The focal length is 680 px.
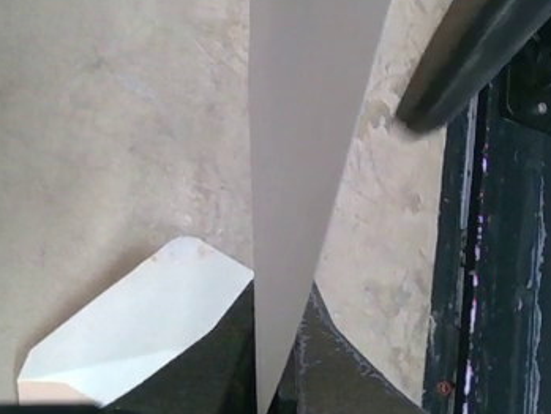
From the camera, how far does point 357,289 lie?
43.9 cm

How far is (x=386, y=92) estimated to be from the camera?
47.5 centimetres

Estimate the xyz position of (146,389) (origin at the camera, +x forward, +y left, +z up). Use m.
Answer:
(0.086, 0.016, -0.022)

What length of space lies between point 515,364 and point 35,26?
392mm

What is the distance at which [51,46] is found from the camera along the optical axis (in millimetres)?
361

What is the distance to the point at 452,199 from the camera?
0.493m

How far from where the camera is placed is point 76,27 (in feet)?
1.213

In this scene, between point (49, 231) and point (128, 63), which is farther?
point (128, 63)

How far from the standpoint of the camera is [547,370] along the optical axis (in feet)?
1.658

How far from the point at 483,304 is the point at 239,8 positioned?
26.9cm

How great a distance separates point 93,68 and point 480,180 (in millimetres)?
293

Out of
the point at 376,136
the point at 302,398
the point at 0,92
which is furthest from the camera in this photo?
the point at 376,136

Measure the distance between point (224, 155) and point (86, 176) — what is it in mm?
83

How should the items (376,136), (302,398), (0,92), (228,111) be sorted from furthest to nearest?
(376,136), (228,111), (0,92), (302,398)

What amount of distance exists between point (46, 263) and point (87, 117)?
0.079 m

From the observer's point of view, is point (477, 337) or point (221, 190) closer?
point (221, 190)

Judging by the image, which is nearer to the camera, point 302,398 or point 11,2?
point 302,398

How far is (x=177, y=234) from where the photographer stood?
0.382 meters

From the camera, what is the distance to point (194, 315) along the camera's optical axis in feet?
1.177

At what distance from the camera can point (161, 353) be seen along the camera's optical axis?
0.350 m

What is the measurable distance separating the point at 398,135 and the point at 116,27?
0.206 meters

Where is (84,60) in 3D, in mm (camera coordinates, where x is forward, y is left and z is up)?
(369, 103, 79)

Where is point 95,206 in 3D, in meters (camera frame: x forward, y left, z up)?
(0.362, 0.093, 0.001)
